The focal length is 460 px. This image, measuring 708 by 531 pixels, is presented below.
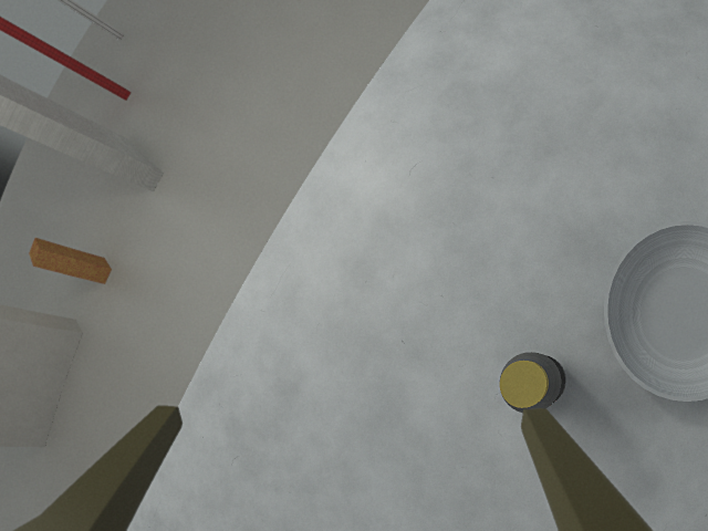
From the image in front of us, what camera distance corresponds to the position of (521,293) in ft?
1.216

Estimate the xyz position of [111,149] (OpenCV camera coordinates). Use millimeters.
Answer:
(-1002, -466, 1666)

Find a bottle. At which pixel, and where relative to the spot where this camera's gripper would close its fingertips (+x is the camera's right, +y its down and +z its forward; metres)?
(532, 382), offset (0.111, 0.036, 0.160)

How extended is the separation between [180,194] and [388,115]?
5.025 ft

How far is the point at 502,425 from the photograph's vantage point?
1.159 ft

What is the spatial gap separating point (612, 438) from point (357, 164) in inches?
14.40

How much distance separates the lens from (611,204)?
346 millimetres

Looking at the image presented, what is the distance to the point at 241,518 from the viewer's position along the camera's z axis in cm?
46.5

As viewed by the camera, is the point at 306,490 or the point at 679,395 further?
the point at 306,490

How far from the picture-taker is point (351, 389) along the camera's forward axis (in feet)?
1.415

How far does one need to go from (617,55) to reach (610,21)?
48 millimetres

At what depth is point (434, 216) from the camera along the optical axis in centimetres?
42.8

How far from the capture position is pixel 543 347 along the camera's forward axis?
35.1 centimetres

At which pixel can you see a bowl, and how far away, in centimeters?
(687, 311), 29.2 centimeters

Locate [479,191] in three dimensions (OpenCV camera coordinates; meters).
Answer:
(0.116, -0.068, 0.410)

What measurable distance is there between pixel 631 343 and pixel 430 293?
0.597 feet

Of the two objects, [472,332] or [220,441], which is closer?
[472,332]

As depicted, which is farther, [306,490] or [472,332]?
[306,490]

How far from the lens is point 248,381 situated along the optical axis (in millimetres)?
497
